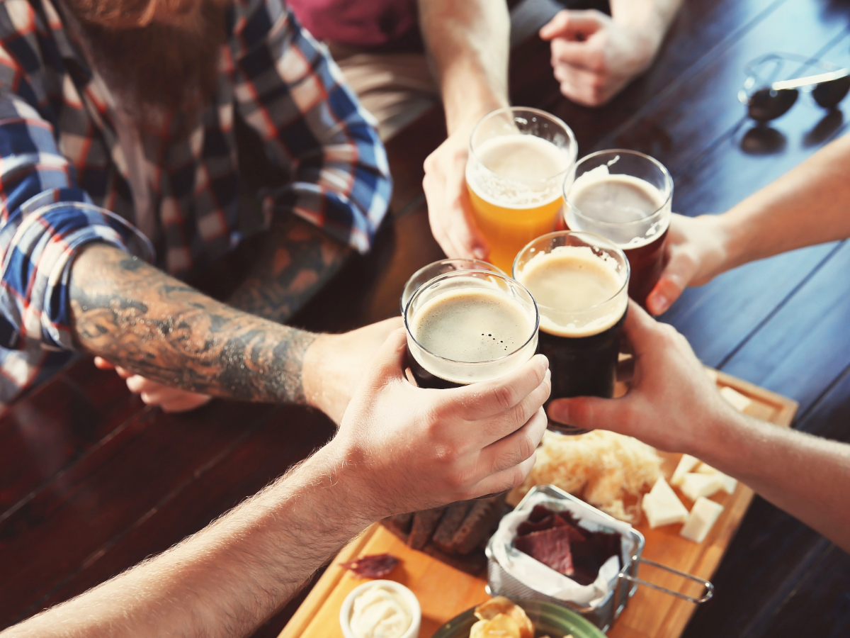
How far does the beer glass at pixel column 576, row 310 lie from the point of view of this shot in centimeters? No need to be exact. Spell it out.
Seventy centimetres
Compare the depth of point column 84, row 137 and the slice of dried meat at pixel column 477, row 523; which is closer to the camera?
The slice of dried meat at pixel column 477, row 523
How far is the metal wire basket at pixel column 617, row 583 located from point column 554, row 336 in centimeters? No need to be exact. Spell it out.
Twenty centimetres
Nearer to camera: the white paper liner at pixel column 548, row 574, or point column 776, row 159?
The white paper liner at pixel column 548, row 574
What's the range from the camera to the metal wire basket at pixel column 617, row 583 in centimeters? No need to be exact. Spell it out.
Seventy-five centimetres
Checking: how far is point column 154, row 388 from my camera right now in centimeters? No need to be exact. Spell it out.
Ninety centimetres
